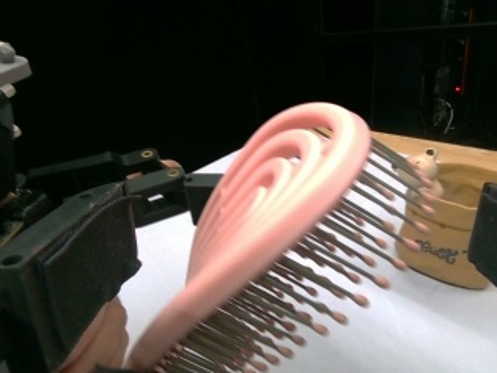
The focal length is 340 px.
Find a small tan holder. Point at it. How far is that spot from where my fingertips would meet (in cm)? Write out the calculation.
Where the fingertips would meet: at (300, 203), depth ≈ 11.2 cm
Small tan holder: at (441, 262), depth ≈ 26.1 cm
Forward = object depth - fingertip depth = 26.1 - 11.2 = 14.9 cm
Right of the fingertips ≈ 12.0 cm
Down from the fingertips ≈ 5.3 cm
Distance = √(forward² + right² + down²) = √(14.9² + 12.0² + 5.3²) = 19.9 cm
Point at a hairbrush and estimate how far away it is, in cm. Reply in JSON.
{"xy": [293, 224], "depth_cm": 7.0}
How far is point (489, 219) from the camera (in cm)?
8.5
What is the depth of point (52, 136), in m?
0.996
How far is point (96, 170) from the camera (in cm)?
14.5
